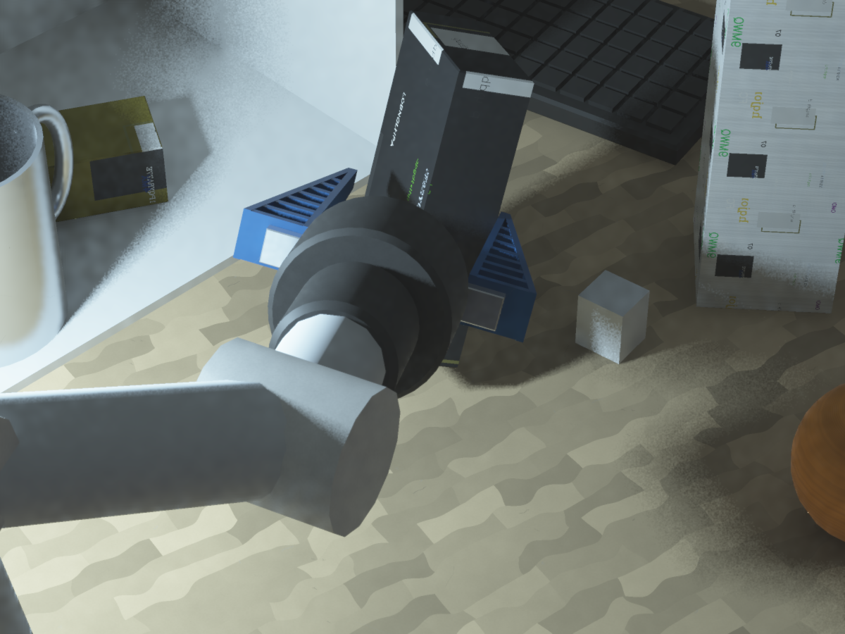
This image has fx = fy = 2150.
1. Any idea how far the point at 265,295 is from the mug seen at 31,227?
About 14.3 cm.
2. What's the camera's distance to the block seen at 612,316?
It's about 109.3 cm away.
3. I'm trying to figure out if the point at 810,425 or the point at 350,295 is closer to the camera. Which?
The closer one is the point at 350,295.
